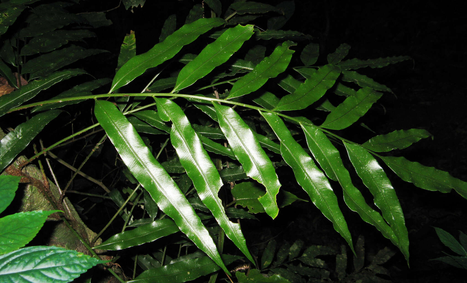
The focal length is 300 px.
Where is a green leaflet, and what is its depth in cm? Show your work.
Position in the image: (153, 177)
Edges: (95, 101), (226, 271)
Apparent size = √((226 - 95)² + (271 - 101)²) = 215 px
True size ≈ 18.5 cm
Depth = focal length × true size / apparent size = 300 × 18.5 / 215 = 25.8 cm
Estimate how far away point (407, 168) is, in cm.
30.6
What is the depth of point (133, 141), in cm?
27.1
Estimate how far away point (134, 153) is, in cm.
26.7
